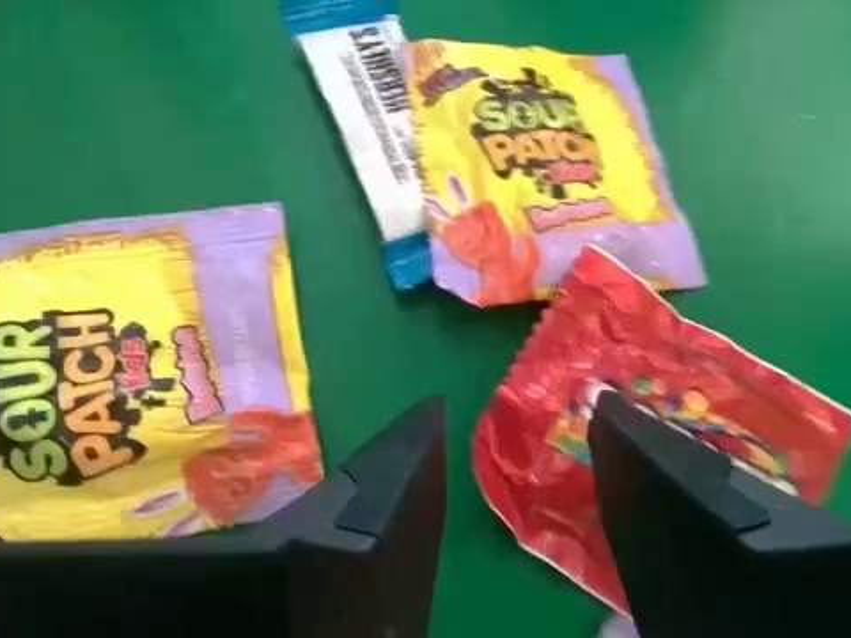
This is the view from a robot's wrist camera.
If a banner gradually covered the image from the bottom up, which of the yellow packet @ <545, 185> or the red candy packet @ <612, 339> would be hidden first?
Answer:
The red candy packet
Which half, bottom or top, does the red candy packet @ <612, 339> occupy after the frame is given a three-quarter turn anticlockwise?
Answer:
Bottom
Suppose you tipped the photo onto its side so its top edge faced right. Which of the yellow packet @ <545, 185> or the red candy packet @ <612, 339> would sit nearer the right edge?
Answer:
The yellow packet
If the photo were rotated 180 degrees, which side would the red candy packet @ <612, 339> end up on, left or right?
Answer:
Left
